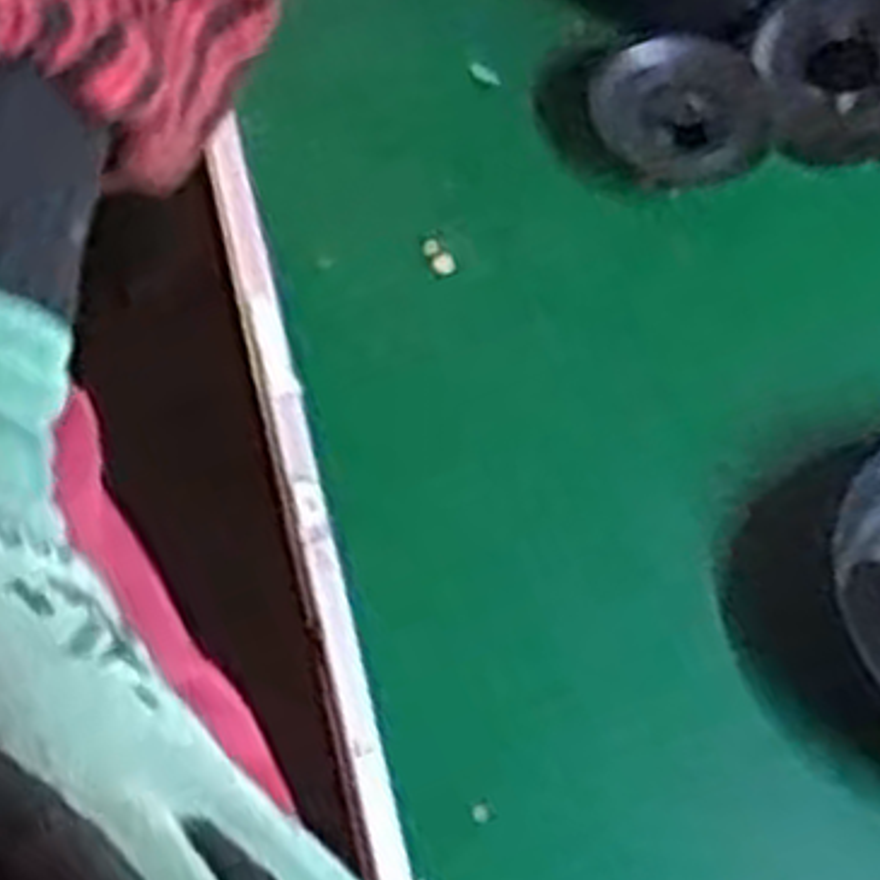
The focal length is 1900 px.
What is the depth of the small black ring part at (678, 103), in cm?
61.3
